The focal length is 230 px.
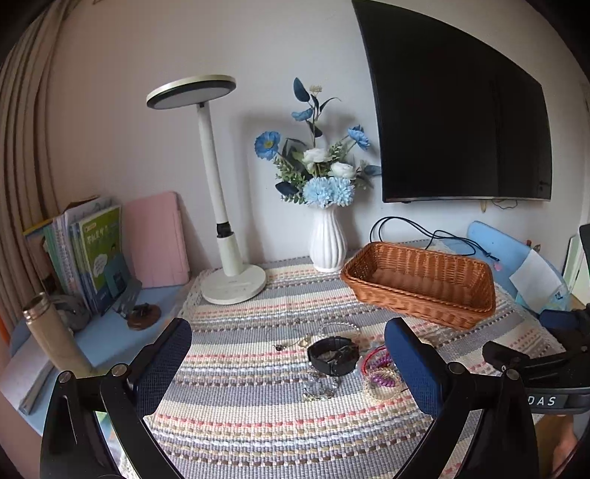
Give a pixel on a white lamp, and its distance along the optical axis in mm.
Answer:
[227, 239], 514 mm

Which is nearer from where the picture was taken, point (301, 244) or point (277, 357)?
point (277, 357)

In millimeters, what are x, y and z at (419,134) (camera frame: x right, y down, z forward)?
(290, -249, 442)

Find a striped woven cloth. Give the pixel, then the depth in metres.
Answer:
(257, 426), 0.208 metres

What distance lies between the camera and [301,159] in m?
0.509

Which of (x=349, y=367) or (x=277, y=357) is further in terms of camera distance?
(x=277, y=357)

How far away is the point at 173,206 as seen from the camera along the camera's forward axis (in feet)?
1.786

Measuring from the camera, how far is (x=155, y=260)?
0.556 metres

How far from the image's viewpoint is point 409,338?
83 mm

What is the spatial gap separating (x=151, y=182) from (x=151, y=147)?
99mm

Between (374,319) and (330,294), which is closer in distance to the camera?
(374,319)

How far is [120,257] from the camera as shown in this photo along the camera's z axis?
1.851 ft

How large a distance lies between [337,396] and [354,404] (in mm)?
26

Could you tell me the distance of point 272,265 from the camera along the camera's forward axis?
0.607 m

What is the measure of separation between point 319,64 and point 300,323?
0.613 metres

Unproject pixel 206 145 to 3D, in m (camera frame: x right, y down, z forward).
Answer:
(-0.186, -0.203, 0.436)

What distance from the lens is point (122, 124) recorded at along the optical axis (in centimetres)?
46.7

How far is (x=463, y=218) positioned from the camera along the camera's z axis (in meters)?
0.635

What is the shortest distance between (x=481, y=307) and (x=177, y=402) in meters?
0.504
